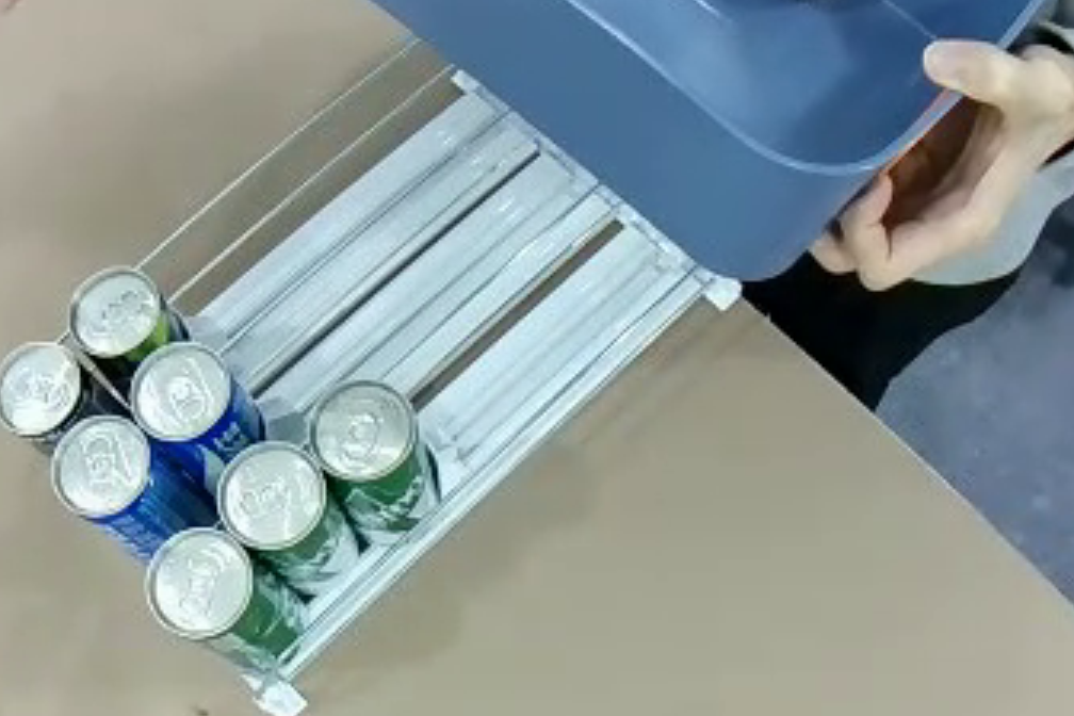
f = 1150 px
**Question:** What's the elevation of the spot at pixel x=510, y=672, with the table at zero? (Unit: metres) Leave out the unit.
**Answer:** 0.000

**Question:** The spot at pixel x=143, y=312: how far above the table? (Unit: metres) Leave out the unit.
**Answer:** 0.125

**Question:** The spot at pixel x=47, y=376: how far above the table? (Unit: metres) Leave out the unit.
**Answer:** 0.127

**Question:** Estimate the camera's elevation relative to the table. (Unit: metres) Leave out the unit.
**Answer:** 0.647

